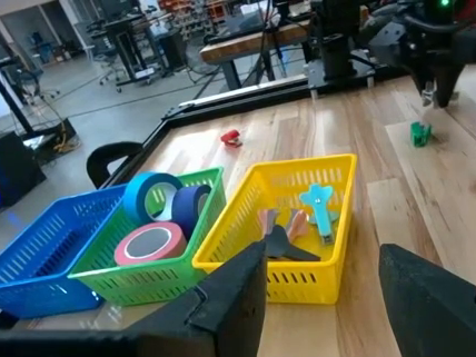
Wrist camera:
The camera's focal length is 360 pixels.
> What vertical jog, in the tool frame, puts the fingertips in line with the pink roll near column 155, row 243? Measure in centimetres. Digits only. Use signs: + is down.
9.0
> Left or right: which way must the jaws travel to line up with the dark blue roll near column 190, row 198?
left
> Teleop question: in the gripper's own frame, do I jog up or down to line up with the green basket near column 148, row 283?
down
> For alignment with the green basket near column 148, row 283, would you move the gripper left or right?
left
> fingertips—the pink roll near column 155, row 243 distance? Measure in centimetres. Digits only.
25.7
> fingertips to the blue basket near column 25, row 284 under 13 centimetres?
no
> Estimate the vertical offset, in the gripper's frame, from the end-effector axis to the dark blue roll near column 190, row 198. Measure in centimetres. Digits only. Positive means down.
6.2
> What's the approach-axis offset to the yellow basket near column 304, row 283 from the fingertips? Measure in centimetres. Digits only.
13.6
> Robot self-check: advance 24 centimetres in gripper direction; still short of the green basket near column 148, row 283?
no
